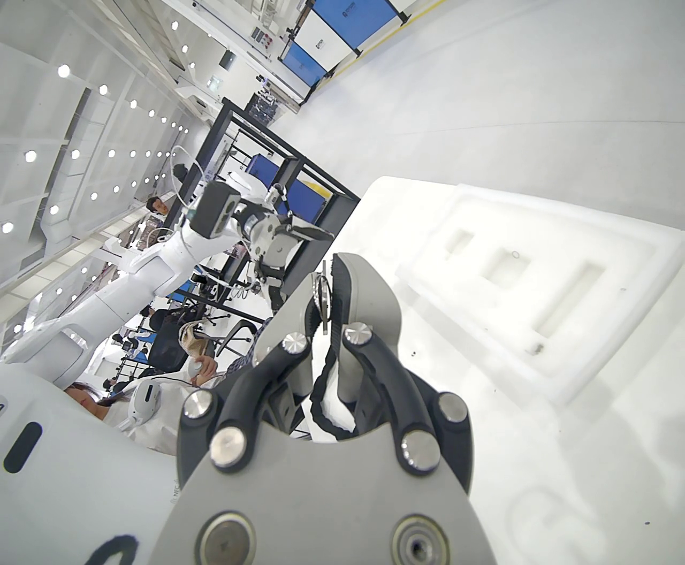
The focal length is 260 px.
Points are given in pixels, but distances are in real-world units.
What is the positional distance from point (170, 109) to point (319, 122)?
380.5 centimetres

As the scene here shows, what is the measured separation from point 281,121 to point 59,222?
189.86 inches

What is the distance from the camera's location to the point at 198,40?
509.9cm

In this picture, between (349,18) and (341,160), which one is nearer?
(341,160)

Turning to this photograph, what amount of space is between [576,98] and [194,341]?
2.79m

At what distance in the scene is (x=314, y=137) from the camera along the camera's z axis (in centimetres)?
399.0

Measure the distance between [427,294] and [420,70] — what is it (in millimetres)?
2632

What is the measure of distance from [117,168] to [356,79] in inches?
203.94

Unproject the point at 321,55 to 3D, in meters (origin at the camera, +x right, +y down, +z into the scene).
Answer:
(-0.209, -3.670, 4.236)

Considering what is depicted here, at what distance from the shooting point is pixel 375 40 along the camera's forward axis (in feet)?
11.60

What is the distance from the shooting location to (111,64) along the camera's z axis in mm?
3800

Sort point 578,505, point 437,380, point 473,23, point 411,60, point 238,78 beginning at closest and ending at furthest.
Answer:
point 578,505, point 437,380, point 473,23, point 411,60, point 238,78

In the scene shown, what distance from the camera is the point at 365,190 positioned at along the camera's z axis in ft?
6.92

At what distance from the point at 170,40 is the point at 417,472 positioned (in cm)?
692.7

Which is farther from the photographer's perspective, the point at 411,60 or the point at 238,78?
the point at 238,78

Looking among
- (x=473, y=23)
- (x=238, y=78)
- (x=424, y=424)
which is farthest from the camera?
(x=238, y=78)

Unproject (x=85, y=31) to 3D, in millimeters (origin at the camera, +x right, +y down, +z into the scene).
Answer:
(-3382, -3247, 3027)

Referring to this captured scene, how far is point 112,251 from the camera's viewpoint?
5200mm

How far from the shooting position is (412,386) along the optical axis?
0.07m

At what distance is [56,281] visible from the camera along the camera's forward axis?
4.48 metres

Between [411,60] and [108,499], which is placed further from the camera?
[411,60]

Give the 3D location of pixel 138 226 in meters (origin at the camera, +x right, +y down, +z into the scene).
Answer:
(-4.324, -0.953, 5.512)

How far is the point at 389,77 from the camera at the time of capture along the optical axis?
2.69 metres
